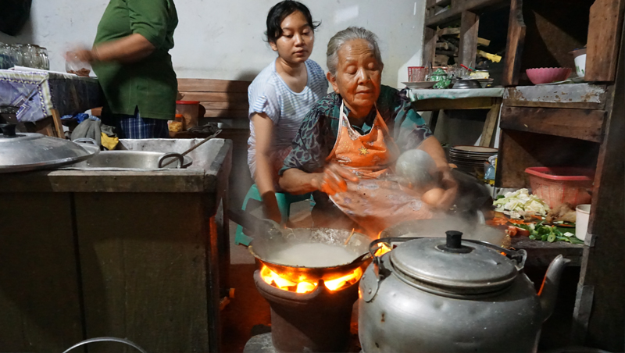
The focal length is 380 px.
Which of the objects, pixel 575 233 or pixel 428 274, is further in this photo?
pixel 575 233

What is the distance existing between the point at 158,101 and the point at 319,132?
1.37m

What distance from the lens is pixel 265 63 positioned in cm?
554

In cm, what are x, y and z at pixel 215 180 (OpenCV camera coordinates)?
(-36, 2, 142)

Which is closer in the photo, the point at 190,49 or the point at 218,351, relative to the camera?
the point at 218,351

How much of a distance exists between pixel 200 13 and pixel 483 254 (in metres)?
5.22

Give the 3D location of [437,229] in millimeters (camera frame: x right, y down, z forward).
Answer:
(656, 282, 1995)

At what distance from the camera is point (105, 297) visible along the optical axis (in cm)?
151

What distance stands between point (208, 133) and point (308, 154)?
2720 mm

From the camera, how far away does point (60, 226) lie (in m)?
1.45

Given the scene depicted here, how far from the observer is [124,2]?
2.71 m

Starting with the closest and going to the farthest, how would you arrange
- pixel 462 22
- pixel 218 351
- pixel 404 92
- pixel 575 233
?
pixel 218 351, pixel 575 233, pixel 404 92, pixel 462 22

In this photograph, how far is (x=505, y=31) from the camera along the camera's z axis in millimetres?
5648

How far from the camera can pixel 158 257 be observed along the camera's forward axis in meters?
1.49

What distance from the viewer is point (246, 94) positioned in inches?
213

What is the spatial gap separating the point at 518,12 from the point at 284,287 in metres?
2.37

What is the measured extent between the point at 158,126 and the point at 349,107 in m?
1.63

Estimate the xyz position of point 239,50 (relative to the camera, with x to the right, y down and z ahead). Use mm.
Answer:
(-1054, -1821, 5469)

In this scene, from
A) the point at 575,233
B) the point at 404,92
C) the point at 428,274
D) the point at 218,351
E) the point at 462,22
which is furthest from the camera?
the point at 462,22

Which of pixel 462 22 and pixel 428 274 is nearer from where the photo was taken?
pixel 428 274

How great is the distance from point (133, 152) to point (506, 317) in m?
1.94

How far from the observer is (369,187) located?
2307 millimetres

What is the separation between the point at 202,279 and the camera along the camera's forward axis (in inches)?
59.7
